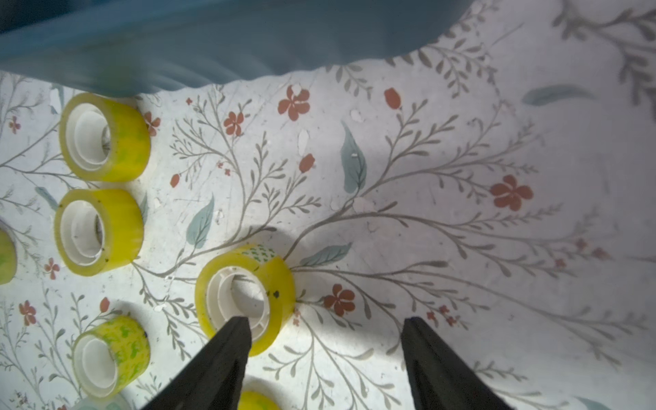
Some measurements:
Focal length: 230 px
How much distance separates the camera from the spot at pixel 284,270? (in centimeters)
11.8 cm

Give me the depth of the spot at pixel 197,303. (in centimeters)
11.6 cm

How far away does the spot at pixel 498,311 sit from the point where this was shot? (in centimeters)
10.0 cm

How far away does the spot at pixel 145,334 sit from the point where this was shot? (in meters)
0.151 m

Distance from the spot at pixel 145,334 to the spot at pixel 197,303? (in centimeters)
7.2 cm

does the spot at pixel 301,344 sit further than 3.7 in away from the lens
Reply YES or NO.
YES

